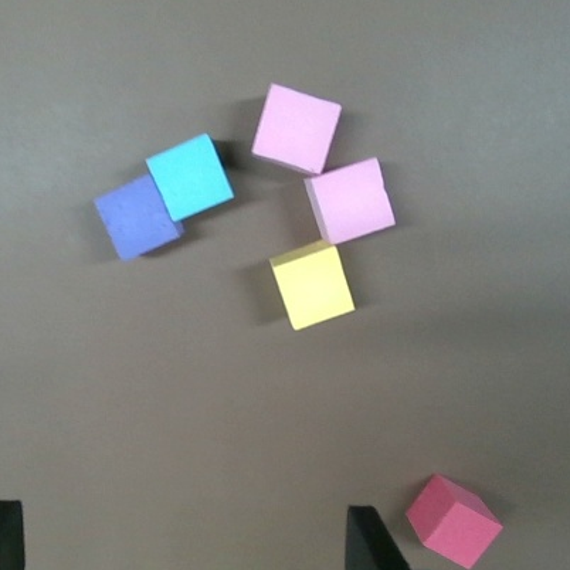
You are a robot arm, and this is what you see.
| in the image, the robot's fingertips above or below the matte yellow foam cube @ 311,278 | below |
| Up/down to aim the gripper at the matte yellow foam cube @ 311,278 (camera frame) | up |
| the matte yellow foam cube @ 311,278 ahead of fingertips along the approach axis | 35.1 cm |
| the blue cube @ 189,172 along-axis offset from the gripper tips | 33.9 cm |
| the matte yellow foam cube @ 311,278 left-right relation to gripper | right |
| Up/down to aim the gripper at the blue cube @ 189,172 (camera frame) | up |
